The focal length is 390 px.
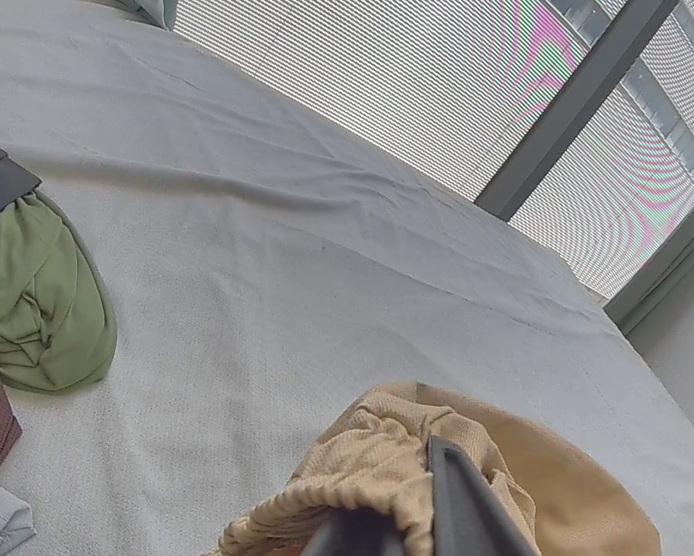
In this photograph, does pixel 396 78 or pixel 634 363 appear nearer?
pixel 634 363

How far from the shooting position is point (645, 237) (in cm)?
157.9

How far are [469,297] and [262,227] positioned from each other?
374mm

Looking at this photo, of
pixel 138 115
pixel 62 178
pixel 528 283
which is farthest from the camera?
pixel 528 283

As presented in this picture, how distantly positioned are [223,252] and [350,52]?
930mm

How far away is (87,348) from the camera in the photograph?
231mm

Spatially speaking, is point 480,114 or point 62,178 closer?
point 62,178

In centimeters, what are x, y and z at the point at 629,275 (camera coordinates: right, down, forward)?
(144.6, 1.6, 171.8)

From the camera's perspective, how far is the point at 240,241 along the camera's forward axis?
433 millimetres

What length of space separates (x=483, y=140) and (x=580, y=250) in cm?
72.4

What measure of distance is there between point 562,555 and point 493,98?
134.6 cm

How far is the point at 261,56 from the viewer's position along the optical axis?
103.4 centimetres

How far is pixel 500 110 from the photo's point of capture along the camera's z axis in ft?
4.118

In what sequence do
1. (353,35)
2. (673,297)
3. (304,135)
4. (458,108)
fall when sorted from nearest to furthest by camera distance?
(304,135) → (353,35) → (458,108) → (673,297)

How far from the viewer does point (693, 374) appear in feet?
4.606

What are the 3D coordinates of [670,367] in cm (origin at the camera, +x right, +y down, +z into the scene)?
(153.2, 47.9, 150.7)

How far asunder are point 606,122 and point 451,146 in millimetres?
619

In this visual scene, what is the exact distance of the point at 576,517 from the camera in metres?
0.239

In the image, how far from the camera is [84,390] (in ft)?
0.754

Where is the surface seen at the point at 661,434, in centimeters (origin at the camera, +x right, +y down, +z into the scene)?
(64.9, 35.3, 65.1)

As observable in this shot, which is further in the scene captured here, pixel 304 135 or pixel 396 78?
pixel 396 78

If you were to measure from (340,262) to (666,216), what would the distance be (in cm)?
186.9

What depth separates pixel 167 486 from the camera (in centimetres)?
21.8
